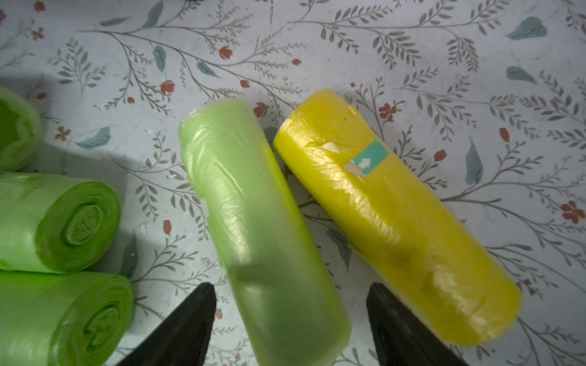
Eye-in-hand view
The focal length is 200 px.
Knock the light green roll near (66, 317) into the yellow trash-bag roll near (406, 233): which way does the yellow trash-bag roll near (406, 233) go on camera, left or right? Right
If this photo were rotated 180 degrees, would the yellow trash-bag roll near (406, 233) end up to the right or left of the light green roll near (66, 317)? Left
